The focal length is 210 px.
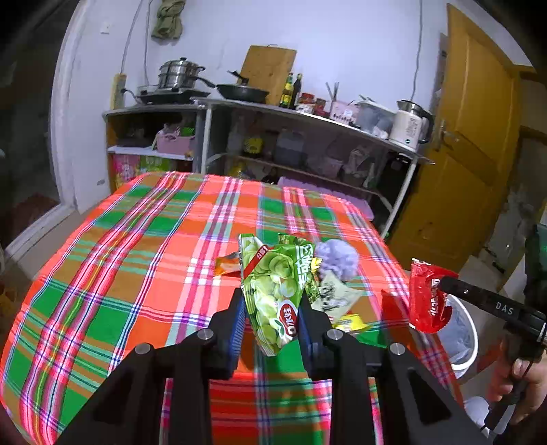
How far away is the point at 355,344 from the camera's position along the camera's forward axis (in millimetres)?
71

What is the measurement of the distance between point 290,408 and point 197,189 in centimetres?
42.8

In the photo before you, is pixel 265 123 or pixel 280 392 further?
pixel 265 123

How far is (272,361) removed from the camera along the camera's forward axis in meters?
0.176

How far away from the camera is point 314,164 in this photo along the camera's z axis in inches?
46.08

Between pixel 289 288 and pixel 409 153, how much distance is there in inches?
39.74

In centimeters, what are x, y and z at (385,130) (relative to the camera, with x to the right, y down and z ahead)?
(60.8, -58.1, 89.6)

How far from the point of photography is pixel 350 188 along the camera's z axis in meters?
1.189

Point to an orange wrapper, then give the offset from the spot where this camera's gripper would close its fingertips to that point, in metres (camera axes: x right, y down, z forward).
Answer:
[226,265], offset (-0.052, -0.004, 0.111)

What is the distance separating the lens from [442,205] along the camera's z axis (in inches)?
37.46

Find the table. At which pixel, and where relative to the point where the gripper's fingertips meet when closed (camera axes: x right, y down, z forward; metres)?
[102,274], offset (-0.215, 0.009, 0.071)

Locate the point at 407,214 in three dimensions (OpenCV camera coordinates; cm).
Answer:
(78.6, -14.6, 102.9)

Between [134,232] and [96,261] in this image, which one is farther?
[134,232]

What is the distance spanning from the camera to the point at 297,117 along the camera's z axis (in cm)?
83.7

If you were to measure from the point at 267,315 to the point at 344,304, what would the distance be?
0.147 meters

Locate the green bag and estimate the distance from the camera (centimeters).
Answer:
[275,291], 10.3 centimeters

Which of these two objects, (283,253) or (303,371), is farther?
(303,371)

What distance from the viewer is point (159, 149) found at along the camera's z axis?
0.925 meters

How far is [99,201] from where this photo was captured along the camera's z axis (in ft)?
3.370

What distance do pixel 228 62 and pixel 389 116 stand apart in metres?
1.059
